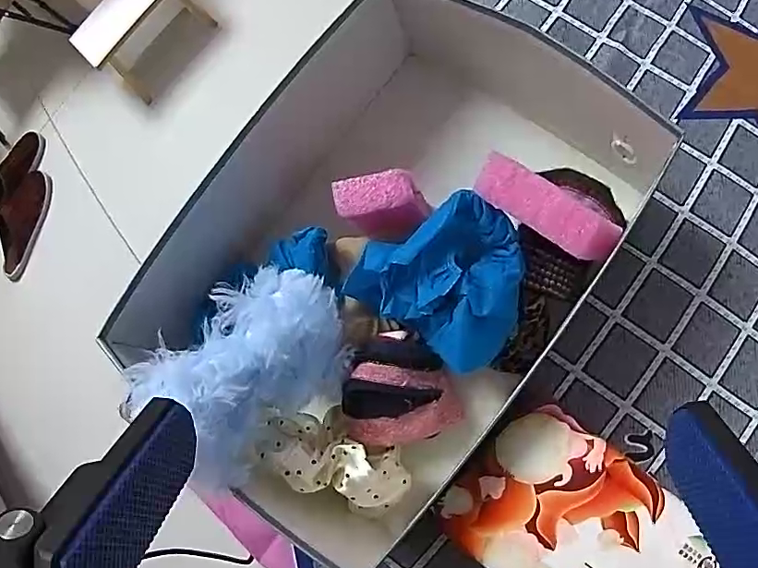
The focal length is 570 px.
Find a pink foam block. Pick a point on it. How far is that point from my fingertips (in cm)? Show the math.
Where the fingertips would meet: at (431, 397), depth: about 12.9 cm
Pink foam block: at (557, 214), depth: about 26.7 cm
Forward = object depth - fingertip depth = 26.7 - 12.9 = 13.8 cm
Right of the fingertips: about 6.1 cm
Down from the fingertips: about -4.9 cm
Total distance = sqrt(forward^2 + right^2 + down^2) = sqrt(13.8^2 + 6.1^2 + (-4.9)^2) = 15.9 cm
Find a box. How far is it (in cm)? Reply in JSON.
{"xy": [423, 81], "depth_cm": 39.7}
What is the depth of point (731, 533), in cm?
7.8
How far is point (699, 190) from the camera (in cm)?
34.9
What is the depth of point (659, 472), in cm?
30.8
